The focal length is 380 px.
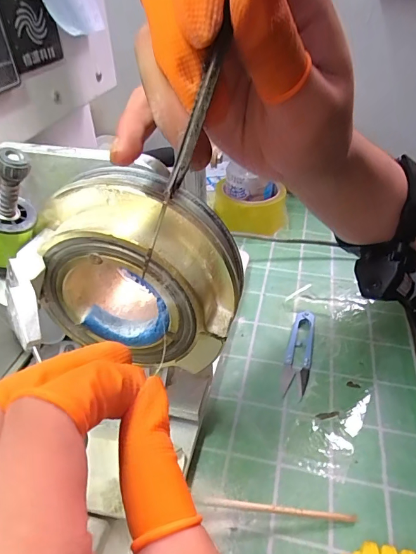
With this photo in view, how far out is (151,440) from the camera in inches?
4.92

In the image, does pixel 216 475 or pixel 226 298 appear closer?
pixel 226 298

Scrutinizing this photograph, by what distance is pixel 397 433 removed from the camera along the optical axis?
0.300 meters

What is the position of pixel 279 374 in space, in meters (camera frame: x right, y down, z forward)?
(0.066, 0.090, 0.347)

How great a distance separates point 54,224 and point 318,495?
24.9cm

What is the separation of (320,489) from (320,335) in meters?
0.151

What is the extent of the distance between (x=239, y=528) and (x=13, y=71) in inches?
12.84

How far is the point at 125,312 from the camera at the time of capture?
249 mm

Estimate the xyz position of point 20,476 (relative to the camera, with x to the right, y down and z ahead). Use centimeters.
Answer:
(-4.2, 4.6, 8.6)

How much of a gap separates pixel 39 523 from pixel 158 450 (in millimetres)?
47

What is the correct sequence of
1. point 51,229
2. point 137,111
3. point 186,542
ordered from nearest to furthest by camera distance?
point 186,542 < point 137,111 < point 51,229

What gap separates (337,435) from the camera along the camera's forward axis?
29.9 cm

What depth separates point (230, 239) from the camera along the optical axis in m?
0.208

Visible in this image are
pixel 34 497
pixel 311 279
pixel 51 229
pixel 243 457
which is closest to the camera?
pixel 34 497

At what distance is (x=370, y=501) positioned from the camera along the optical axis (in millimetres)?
260

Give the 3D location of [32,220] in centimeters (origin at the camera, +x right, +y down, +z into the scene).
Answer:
(-8.8, -2.8, 19.8)

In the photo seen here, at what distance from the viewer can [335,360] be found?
1.174 feet

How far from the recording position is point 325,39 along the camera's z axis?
159mm

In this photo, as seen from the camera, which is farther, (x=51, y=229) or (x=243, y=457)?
(x=243, y=457)

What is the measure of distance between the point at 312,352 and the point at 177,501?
273 mm

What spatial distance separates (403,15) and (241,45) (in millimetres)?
527

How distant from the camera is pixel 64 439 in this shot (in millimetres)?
95

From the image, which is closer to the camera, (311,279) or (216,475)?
(216,475)
